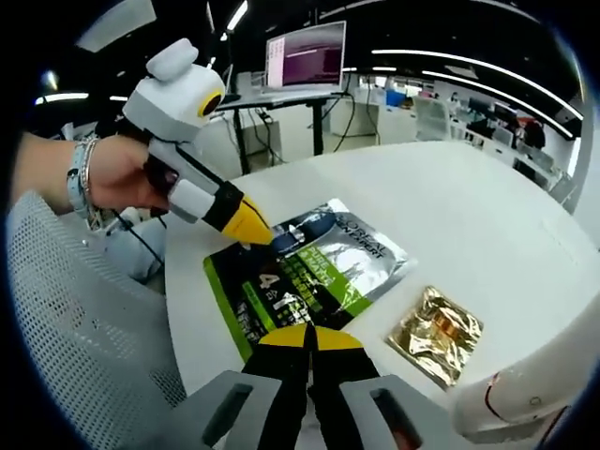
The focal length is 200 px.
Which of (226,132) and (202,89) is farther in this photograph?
(226,132)

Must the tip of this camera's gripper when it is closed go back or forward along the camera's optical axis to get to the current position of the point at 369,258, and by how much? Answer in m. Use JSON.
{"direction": "forward", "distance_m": 0.039}

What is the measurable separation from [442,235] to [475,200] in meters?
0.162

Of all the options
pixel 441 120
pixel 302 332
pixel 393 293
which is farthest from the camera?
pixel 441 120

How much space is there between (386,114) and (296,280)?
9.398 feet

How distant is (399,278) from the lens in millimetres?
149

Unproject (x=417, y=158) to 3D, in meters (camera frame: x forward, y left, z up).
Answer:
(0.387, -0.242, 0.175)

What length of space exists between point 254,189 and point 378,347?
0.817ft

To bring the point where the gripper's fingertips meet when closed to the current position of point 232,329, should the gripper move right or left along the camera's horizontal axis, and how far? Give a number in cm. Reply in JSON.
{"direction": "left", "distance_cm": 6.7}

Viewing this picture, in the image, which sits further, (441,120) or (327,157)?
(441,120)

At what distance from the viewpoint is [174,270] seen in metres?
0.161

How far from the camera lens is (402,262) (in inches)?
6.36

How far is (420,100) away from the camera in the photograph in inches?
52.47

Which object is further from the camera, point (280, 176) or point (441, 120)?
point (441, 120)

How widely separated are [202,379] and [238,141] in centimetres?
147.3

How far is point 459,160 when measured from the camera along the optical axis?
0.422m

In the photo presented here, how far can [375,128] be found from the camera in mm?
2945

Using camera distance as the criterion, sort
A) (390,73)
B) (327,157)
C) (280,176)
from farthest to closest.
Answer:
1. (390,73)
2. (327,157)
3. (280,176)

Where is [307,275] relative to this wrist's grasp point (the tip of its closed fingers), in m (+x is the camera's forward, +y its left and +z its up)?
(0.026, 0.015, 0.024)

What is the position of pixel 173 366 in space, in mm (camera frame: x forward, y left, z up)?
(94, 101, -96)

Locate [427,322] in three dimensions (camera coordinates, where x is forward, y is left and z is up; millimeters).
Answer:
(116, -83, -64)

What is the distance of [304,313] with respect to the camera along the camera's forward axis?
129mm

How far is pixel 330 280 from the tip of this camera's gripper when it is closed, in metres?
0.030

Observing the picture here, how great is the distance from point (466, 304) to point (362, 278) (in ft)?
0.319

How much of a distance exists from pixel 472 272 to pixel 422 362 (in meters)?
0.109

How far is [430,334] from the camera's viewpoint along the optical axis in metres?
0.108

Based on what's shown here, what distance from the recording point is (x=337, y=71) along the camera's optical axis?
0.412 m
